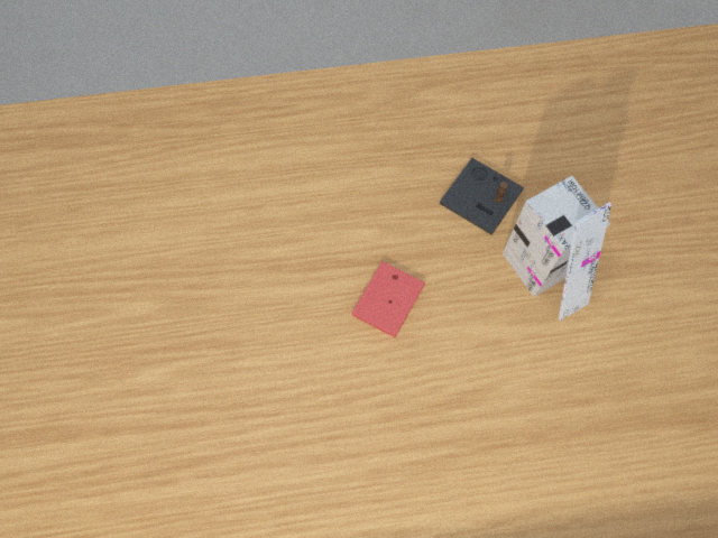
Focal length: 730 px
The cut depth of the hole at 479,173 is 0.006m.
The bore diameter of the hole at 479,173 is 0.023m.
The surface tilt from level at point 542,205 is 0°.
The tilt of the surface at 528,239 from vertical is 0°.
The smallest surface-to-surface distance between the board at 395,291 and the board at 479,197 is 0.114m.
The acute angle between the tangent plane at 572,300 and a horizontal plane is 75°.
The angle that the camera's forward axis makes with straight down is 23°.
